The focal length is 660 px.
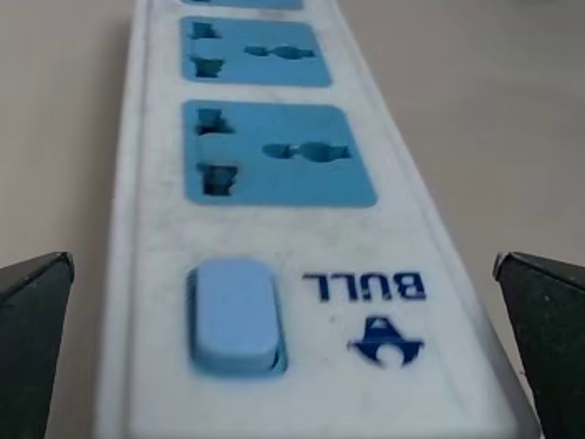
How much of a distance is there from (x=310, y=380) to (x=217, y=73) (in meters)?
0.087

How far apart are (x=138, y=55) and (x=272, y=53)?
31 millimetres

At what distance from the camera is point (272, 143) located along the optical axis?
12.4 cm

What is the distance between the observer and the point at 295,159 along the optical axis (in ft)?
0.399

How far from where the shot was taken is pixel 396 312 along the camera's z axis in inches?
3.76

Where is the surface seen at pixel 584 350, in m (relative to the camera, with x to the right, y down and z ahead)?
(0.036, 0.016, 0.084)

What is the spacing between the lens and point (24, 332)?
0.080 meters

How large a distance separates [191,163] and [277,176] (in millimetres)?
16

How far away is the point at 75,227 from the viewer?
0.149m

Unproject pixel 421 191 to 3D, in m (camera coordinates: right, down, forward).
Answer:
(0.023, -0.005, 0.121)

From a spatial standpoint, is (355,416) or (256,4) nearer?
(355,416)

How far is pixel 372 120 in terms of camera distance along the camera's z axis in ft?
0.450

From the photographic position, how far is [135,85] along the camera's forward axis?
0.137 m

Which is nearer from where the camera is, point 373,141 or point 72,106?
point 373,141

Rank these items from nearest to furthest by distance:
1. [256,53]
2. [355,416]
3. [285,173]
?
[355,416]
[285,173]
[256,53]

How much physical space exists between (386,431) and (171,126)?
7.2cm

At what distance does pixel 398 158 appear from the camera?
0.420ft

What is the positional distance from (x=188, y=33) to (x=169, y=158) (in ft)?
0.168

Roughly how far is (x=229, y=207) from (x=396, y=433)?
1.79 inches

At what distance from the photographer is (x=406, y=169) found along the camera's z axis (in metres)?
0.126

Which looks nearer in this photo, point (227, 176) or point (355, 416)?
point (355, 416)

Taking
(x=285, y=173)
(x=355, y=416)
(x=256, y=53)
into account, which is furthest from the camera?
(x=256, y=53)

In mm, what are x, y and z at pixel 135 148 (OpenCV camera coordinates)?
(-29, -13, 119)
